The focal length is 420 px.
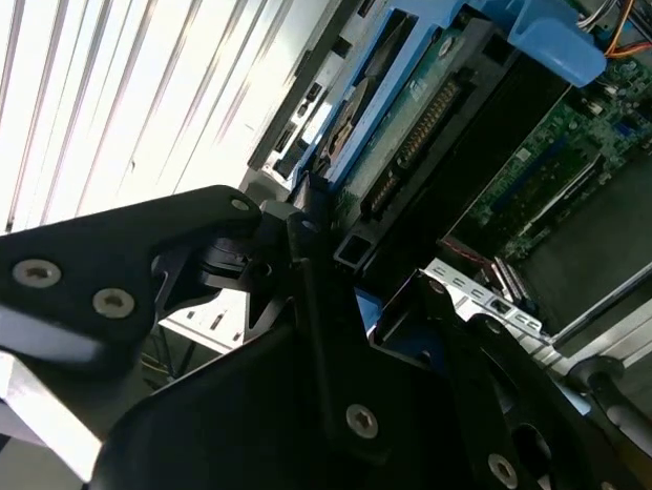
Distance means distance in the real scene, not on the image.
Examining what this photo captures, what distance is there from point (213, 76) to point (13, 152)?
0.943 feet

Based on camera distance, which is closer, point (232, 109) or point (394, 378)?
point (394, 378)

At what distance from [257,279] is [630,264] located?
1.288 ft

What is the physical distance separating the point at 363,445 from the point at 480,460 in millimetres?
23

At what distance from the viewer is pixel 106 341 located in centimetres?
6.5

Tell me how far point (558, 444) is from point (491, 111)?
80 mm

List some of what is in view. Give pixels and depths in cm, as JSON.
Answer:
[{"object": "disk", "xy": [430, 107], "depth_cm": 11.2}]

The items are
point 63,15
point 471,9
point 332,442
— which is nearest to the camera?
point 332,442

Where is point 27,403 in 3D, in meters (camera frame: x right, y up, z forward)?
(-0.048, -0.026, 0.067)

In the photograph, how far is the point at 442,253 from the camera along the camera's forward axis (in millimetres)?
363

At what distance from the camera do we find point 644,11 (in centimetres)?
34.6

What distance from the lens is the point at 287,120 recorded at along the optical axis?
307 mm

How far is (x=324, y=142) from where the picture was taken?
0.21 metres

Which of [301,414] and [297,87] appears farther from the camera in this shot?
[297,87]

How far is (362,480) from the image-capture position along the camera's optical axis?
64 millimetres

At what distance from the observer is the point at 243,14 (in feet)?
1.39

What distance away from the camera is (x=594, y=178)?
1.548ft

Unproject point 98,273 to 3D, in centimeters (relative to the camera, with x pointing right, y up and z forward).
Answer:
(-4.1, -0.5, 7.4)
